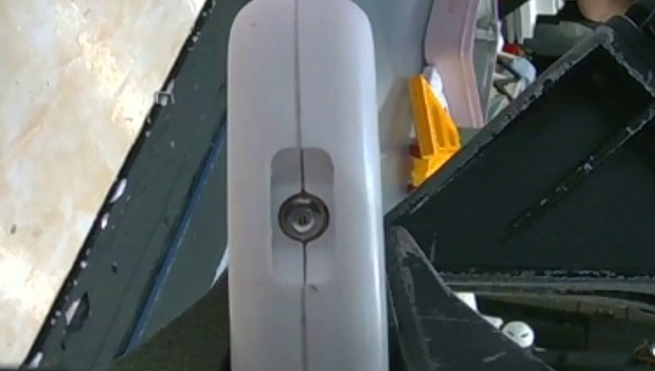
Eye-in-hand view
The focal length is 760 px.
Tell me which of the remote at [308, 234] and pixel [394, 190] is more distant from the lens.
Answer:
pixel [394, 190]
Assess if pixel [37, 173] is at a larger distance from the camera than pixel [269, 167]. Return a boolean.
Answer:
true
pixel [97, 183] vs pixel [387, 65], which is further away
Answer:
pixel [387, 65]
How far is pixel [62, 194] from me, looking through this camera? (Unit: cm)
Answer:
34.8
